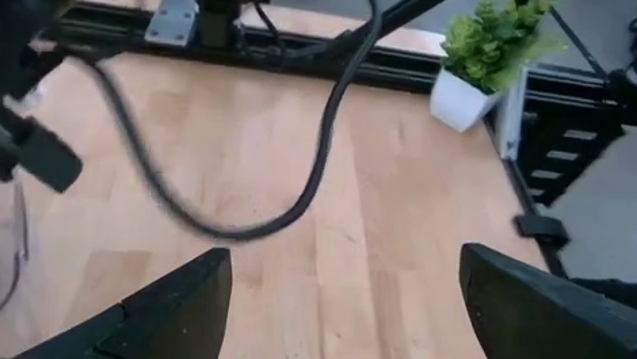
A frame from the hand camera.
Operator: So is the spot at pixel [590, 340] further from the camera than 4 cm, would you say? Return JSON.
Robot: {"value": true}
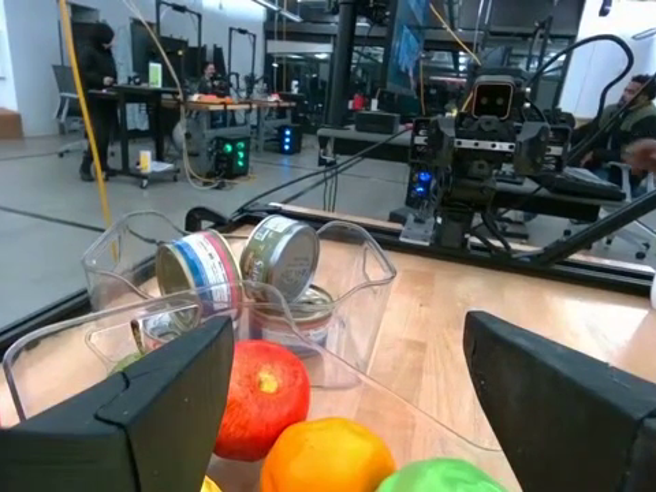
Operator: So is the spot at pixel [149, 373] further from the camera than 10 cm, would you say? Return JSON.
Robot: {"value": false}
